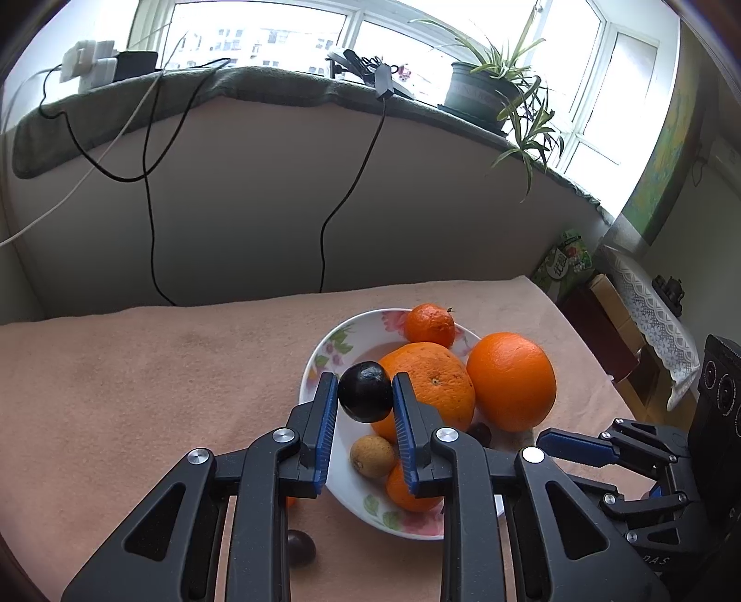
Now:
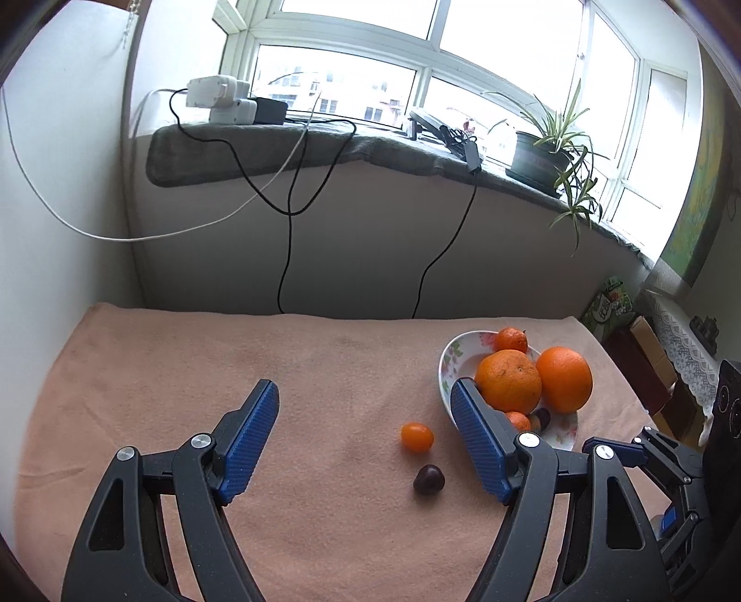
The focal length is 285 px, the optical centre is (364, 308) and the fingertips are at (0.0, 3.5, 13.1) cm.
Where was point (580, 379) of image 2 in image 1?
[536, 388]
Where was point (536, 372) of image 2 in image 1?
[465, 381]
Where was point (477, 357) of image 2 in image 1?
[379, 349]
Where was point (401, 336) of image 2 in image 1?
[270, 324]
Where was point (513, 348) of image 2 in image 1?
[430, 339]
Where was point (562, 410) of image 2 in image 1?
[509, 429]
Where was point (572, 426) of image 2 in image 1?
[525, 443]
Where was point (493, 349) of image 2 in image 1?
[404, 337]
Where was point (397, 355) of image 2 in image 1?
[261, 354]
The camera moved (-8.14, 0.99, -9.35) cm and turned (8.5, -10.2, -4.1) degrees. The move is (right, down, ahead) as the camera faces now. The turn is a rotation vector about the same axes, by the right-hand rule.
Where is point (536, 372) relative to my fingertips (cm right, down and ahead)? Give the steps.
Match in image 1: (465, 381)
Lens distortion: too large to triangulate
Depth ≈ 23.4 cm
Right of the camera ≈ 16.5 cm
Down from the camera ≈ 6.2 cm
From the fingertips = (right, down, depth) - fingertips = (16.5, 6.2, 23.4) - (0.0, 3.5, 13.1) = (16.5, 2.7, 10.3) cm
Between the fingers? no
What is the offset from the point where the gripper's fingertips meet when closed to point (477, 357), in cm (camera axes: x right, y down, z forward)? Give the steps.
Match in image 1: (379, 349)
Lens distortion: too large to triangulate
Depth ≈ 30.2 cm
Right of the camera ≈ 12.8 cm
Down from the camera ≈ 5.6 cm
From the fingertips = (right, down, depth) - fingertips = (12.8, 5.6, 30.2) - (0.0, 3.5, 13.1) = (12.8, 2.1, 17.1) cm
Between the fingers? no
